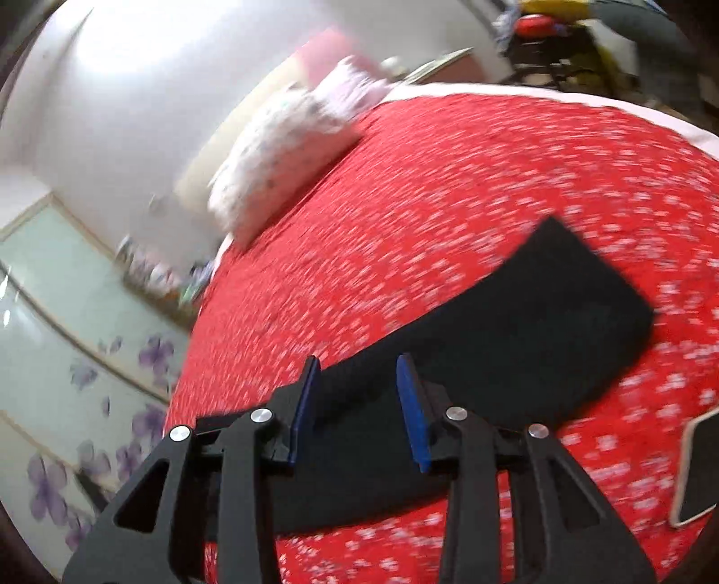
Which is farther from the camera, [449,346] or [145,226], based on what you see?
[145,226]

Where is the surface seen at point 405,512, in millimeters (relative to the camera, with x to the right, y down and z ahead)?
(35, 171, 164)

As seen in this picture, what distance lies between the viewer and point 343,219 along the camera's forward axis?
591 millimetres

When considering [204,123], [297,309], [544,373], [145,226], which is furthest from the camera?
[145,226]

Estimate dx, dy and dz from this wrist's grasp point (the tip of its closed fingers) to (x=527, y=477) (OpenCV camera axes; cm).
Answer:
(4.4, 1.3, -7.7)

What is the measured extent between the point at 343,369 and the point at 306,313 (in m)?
0.185

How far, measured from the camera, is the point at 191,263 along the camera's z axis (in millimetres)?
1882

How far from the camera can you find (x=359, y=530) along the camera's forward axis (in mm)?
174

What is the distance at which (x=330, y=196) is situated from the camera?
75.8 cm

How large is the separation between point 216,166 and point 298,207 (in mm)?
988

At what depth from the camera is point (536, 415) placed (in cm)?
14.9

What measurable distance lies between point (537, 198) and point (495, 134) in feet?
0.659

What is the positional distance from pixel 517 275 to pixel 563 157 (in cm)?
19.4

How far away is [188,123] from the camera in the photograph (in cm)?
129.9

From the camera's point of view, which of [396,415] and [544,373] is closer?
[544,373]

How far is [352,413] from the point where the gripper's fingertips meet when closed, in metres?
0.162

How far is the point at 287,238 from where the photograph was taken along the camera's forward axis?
2.640 feet

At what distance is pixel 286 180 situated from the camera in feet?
3.142

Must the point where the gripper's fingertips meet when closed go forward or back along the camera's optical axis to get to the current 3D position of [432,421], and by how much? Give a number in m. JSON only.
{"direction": "back", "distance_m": 0.054}

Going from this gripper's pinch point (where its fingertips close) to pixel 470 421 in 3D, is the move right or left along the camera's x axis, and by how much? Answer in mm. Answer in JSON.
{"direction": "right", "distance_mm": 32}

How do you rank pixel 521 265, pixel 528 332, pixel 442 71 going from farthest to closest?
1. pixel 442 71
2. pixel 521 265
3. pixel 528 332

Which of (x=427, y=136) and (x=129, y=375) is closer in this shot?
(x=427, y=136)

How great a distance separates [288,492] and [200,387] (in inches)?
21.38

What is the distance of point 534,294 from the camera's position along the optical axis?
0.202 metres

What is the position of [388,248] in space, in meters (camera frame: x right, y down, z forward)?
(0.043, -0.066, 0.407)

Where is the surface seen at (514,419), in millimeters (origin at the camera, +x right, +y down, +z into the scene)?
(109, 90, 159)

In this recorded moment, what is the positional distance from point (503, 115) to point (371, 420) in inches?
21.10
